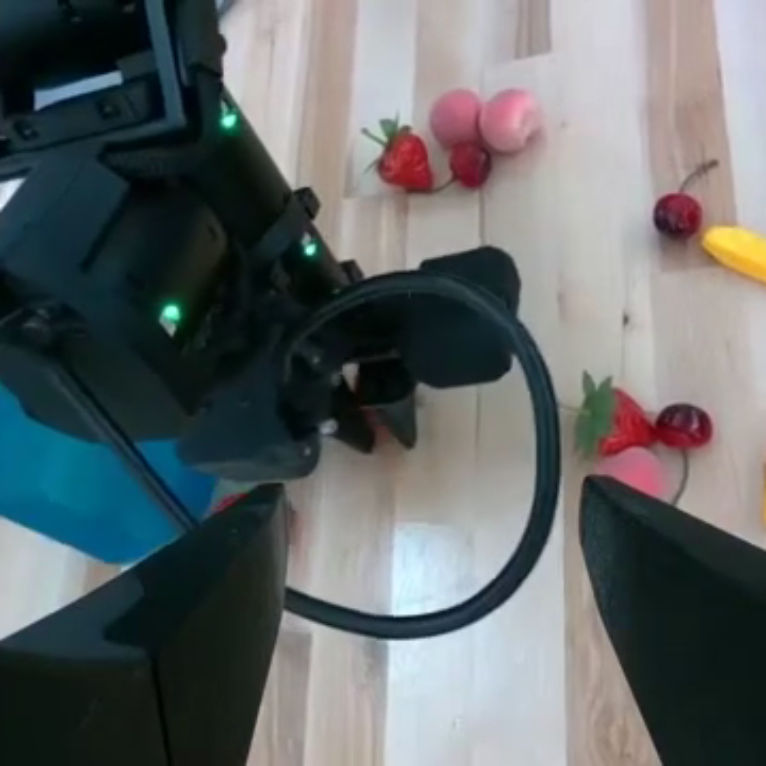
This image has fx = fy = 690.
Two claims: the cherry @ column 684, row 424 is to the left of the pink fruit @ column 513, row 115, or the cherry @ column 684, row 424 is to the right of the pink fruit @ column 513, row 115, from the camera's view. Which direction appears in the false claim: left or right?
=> left
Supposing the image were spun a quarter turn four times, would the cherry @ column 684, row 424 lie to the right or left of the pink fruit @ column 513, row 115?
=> right
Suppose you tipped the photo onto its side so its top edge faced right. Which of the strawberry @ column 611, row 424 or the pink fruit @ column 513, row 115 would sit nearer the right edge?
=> the pink fruit
